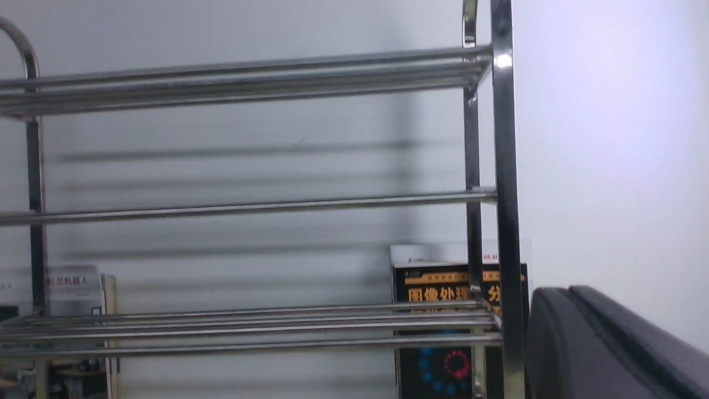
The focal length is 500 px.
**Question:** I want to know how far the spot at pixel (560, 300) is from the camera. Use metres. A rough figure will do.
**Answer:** 0.10 metres

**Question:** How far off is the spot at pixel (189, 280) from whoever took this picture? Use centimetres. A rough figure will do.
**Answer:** 87 centimetres

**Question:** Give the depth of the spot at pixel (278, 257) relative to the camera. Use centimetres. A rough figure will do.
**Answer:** 86 centimetres

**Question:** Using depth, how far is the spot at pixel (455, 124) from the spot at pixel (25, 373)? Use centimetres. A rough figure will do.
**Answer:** 80 centimetres

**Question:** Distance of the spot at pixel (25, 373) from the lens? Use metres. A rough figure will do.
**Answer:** 0.79 metres

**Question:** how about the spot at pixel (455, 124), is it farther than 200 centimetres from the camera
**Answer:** nope

